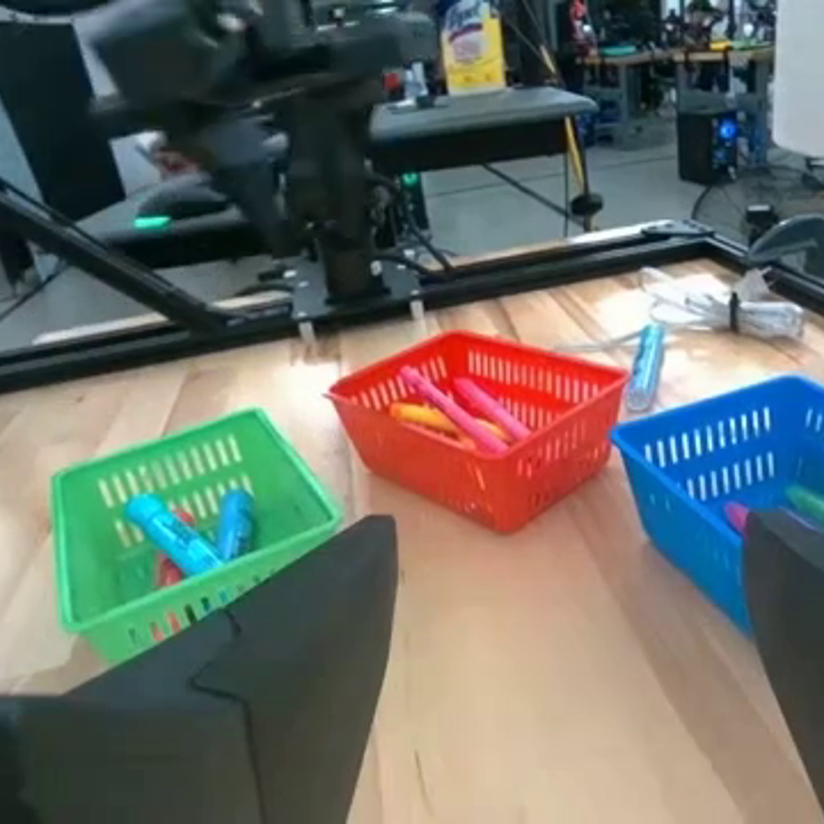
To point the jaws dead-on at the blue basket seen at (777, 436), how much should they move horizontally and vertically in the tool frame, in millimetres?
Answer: Right 132 mm, down 89 mm
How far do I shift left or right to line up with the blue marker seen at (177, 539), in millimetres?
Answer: Left 168 mm
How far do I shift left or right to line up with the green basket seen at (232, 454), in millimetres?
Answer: Left 168 mm
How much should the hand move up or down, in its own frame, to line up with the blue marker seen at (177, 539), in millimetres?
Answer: Down 125 mm
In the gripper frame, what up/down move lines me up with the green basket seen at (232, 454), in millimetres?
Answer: Down 115 mm
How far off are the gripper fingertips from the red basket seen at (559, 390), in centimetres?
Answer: 34.6 cm
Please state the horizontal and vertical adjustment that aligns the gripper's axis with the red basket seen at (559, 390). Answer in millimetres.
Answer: Right 23 mm, down 88 mm
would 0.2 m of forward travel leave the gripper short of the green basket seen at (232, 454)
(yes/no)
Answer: Yes
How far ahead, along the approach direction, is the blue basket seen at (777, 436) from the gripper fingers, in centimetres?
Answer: 26.3 cm
